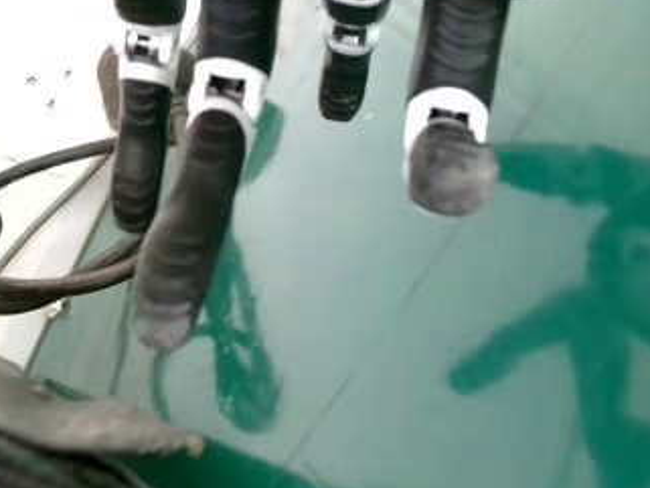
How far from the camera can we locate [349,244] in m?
0.182

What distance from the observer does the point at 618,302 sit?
0.364 ft

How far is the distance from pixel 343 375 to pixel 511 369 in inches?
1.86

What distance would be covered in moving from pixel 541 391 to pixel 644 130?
0.047 m

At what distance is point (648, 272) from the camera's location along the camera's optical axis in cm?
10.8

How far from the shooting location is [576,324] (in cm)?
11.6

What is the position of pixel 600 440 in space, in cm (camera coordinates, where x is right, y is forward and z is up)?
(4.0, 10.3, -3.0)

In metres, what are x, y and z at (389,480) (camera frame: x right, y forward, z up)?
(0.012, 0.135, -0.044)

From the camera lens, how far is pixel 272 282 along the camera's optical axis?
0.206 metres

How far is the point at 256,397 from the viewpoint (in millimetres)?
185

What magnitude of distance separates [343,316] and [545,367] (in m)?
0.062

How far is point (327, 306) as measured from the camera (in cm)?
17.9

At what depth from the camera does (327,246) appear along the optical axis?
19.0 cm

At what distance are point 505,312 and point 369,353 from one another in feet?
0.119

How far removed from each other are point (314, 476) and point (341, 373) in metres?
0.023

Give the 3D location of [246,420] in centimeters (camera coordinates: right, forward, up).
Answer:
(-1.9, 18.4, -4.5)

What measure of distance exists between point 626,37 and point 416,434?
85mm

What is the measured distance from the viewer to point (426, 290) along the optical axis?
0.151 m
